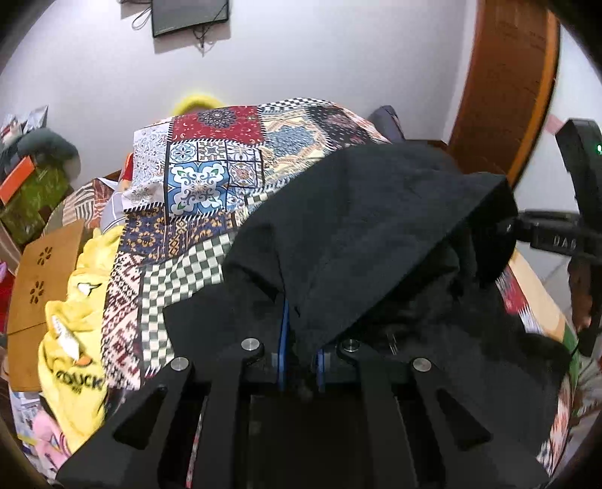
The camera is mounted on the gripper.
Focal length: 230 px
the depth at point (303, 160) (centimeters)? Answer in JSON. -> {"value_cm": 49.0}
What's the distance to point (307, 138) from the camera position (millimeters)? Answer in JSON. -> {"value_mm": 525}
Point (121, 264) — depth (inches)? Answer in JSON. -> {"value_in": 12.8}
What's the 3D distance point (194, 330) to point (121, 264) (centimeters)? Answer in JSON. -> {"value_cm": 22.9}
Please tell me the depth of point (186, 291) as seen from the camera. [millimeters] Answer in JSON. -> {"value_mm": 322}
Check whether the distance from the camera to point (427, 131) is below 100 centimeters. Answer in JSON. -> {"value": false}
